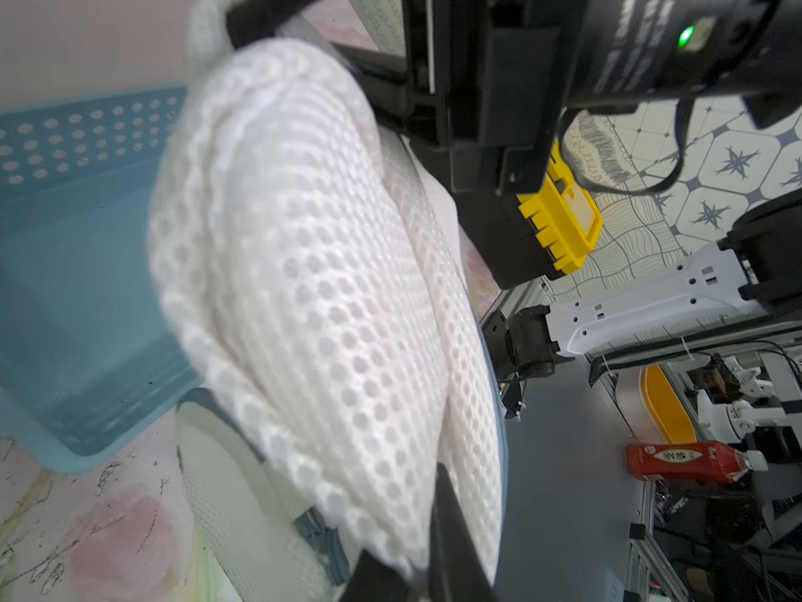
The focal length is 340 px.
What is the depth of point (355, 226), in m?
0.063
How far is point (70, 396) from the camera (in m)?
0.258
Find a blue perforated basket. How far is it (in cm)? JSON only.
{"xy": [49, 306], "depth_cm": 26.6}
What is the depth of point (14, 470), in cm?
23.2
